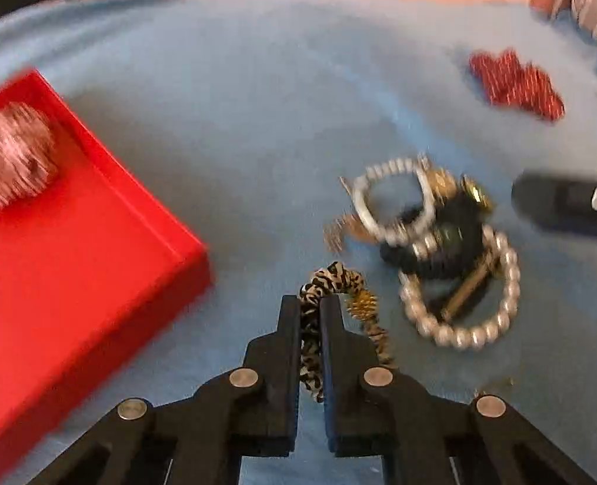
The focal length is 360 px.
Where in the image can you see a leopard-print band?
(334,278)

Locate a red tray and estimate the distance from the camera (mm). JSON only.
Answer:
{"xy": [173, 231], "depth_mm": 158}

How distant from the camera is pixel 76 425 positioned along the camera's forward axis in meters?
0.122

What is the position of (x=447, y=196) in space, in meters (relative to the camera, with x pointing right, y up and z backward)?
(0.090, 0.027, -0.205)

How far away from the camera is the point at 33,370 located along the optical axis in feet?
0.420

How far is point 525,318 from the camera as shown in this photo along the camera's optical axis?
16.4 cm

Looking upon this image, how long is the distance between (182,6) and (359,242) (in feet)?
1.206

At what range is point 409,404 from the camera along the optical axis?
71mm

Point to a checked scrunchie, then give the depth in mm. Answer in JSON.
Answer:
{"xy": [8, 158], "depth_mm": 159}

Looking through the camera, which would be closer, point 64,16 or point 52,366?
point 52,366

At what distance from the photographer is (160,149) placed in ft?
0.699

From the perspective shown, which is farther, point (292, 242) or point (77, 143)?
point (77, 143)

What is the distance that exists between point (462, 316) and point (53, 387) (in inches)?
7.18

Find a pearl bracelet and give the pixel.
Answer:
[461,337]

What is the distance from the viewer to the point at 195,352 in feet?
0.489

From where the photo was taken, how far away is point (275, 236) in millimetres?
185

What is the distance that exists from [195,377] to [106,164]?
12.2 cm

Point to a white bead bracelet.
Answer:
(393, 196)

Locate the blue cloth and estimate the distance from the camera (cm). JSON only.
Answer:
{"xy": [255, 102], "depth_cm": 24.3}

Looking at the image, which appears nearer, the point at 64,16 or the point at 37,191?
the point at 37,191

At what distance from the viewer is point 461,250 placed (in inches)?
6.54

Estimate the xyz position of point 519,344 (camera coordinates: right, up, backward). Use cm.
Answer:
(11.2, -5.5, -15.6)

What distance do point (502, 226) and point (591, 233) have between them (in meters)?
0.092
